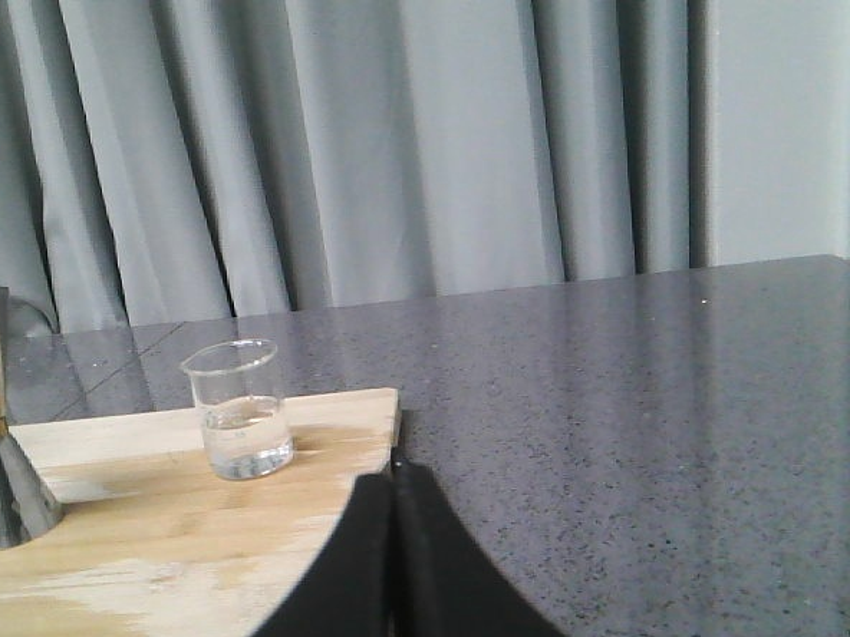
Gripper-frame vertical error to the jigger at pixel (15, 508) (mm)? Go 121 mm down.
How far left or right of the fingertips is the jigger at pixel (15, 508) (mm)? 173 mm to the left, roughly.
